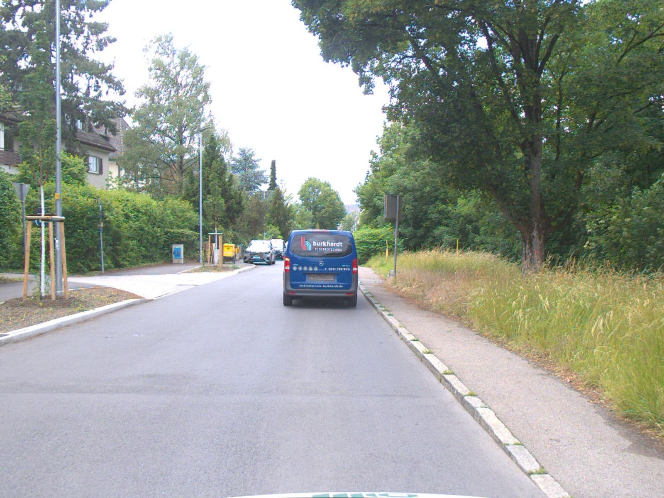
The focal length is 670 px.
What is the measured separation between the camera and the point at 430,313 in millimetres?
14796

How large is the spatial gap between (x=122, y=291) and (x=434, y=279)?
917cm

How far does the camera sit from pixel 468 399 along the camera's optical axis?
6507 millimetres

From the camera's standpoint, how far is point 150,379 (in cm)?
757

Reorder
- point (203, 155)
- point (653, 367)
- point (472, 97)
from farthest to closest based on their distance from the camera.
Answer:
point (203, 155)
point (472, 97)
point (653, 367)

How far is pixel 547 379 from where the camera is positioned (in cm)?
759

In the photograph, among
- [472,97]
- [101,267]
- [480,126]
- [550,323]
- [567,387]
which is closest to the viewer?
[567,387]

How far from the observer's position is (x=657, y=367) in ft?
20.1

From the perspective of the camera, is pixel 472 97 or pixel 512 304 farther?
pixel 472 97

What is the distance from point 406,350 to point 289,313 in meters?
5.29

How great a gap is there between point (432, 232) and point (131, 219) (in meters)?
23.2

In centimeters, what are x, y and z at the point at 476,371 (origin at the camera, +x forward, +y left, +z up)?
(780, -168, -135)

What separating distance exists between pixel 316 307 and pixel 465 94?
26.5ft

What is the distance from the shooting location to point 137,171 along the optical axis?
2059 inches

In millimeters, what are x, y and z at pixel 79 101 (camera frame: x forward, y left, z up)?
(43072, 16239, 9044)

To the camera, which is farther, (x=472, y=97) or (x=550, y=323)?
(x=472, y=97)

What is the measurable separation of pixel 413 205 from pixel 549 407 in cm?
4351

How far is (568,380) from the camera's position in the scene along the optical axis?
754 centimetres

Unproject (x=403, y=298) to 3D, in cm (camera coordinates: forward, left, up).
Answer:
(1906, -202, -133)

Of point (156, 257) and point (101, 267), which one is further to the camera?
point (156, 257)

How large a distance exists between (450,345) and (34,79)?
10.4 m

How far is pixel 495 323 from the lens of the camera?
1147 centimetres

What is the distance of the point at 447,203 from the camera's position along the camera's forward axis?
49.2 metres
